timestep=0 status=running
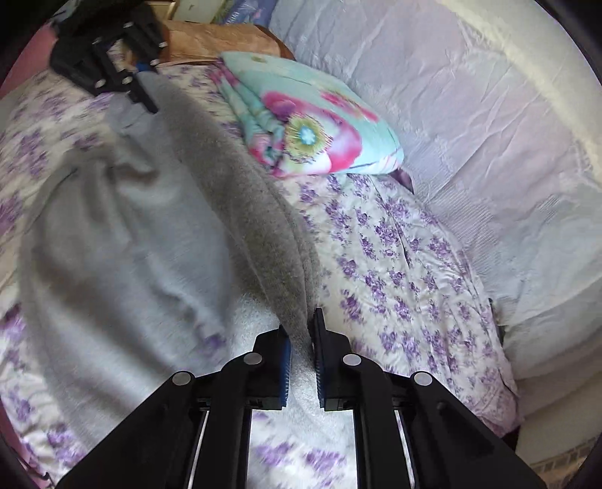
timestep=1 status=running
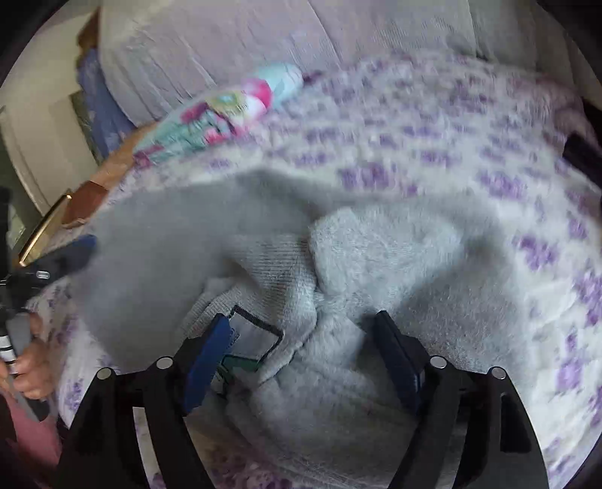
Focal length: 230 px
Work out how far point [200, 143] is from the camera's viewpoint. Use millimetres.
422
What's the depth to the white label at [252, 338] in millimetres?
102
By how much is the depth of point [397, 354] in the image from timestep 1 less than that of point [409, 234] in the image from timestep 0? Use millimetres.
478
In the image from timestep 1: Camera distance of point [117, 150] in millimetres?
598
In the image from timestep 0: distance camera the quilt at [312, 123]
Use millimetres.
363
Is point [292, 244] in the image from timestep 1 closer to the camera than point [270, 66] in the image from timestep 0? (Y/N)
Y.
